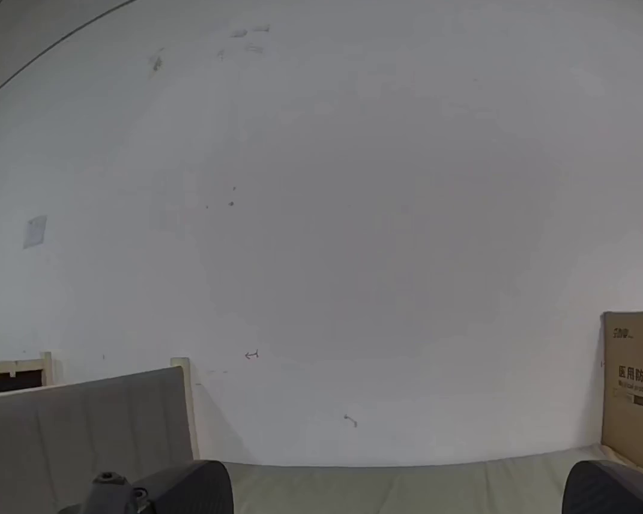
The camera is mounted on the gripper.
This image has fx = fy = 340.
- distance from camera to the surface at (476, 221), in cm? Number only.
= 107.8
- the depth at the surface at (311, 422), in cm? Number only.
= 104.9
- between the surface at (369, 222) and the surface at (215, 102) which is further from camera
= surface at (215, 102)
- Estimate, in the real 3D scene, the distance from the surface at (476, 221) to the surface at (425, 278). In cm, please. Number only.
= 27.0
